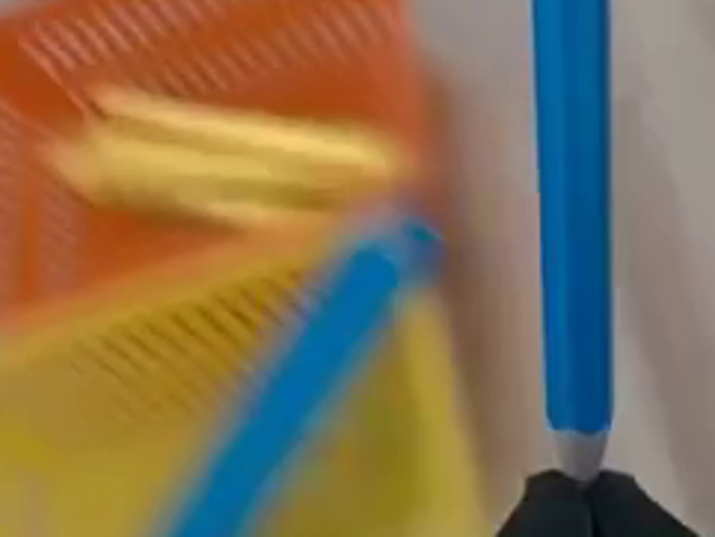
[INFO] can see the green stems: false
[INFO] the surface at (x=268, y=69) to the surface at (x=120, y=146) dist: 56 mm
